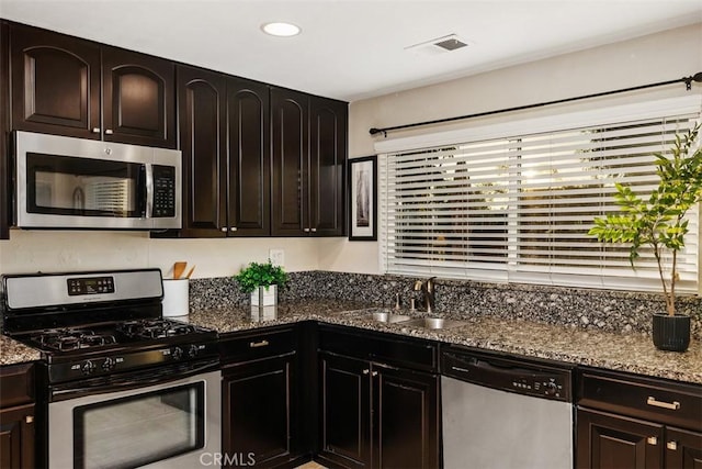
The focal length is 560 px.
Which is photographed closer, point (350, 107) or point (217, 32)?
point (217, 32)

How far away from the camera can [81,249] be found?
300cm

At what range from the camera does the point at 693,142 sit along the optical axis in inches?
98.2

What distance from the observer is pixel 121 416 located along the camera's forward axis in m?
2.46

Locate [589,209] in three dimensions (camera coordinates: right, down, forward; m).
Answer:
(1.20, -0.13, 2.85)

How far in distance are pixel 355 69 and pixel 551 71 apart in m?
1.05

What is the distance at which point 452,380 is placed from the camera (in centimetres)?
264

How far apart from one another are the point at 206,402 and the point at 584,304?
1.93 meters

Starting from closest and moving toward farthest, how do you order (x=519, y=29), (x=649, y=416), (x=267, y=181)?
(x=649, y=416) < (x=519, y=29) < (x=267, y=181)

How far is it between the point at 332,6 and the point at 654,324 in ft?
6.07

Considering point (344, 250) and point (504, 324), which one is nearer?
point (504, 324)

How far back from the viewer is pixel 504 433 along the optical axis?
2.45m

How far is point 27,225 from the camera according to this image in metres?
2.45

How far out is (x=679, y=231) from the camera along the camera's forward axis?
2266 mm

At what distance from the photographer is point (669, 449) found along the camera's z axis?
2008mm

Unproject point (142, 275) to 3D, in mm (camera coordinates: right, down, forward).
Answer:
(-1164, 226, 3141)

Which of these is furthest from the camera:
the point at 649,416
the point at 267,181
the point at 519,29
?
the point at 267,181

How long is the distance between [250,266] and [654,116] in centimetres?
243

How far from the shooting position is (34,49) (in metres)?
2.52

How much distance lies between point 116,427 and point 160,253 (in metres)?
1.16

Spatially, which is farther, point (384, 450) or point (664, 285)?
point (384, 450)

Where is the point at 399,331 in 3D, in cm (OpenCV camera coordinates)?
(25, 48, 283)

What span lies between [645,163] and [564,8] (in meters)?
0.85
